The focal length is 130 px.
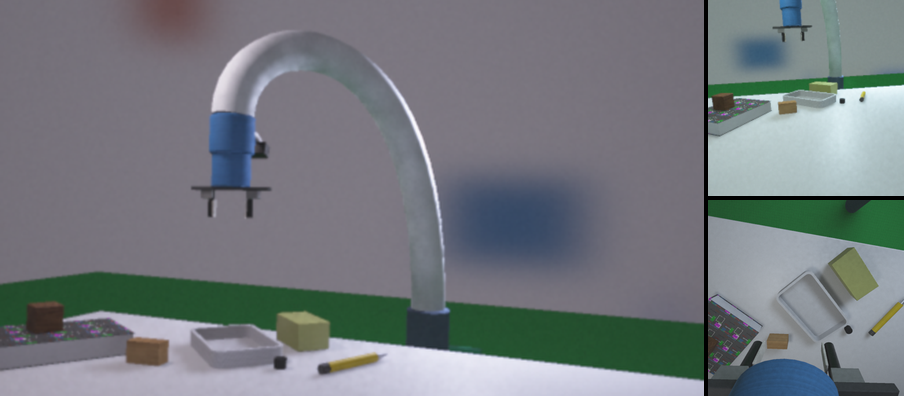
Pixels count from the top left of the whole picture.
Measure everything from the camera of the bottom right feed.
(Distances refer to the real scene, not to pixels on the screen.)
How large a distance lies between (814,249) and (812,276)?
0.061 metres

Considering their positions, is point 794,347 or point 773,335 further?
point 794,347

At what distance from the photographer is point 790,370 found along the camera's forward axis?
0.205ft

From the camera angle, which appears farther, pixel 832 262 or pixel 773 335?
pixel 773 335

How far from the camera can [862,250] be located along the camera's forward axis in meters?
0.297

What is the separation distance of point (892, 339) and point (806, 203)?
0.823 metres

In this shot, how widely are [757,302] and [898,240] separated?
0.965m

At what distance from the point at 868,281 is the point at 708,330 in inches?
15.61

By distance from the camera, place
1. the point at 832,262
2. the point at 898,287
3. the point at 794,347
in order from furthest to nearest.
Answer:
1. the point at 794,347
2. the point at 898,287
3. the point at 832,262

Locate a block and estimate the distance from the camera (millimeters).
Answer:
[853, 273], 270 millimeters

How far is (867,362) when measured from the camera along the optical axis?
405 mm

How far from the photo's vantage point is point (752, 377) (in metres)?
0.062

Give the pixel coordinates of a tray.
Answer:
(812, 307)

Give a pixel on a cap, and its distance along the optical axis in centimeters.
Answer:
[848,329], 34.8 centimeters

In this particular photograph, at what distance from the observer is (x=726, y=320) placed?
315 mm

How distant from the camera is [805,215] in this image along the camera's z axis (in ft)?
2.614

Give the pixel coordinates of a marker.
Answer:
[887, 316]

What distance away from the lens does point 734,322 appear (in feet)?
1.040

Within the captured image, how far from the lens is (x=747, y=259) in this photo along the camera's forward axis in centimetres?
29.9

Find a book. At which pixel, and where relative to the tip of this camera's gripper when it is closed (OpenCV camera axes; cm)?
(721,329), offset (-19.7, 3.3, 19.5)

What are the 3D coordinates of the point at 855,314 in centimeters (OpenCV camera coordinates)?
(13.2, 4.5, 35.1)

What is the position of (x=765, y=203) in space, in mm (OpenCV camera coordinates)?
(-242, -560, 771)
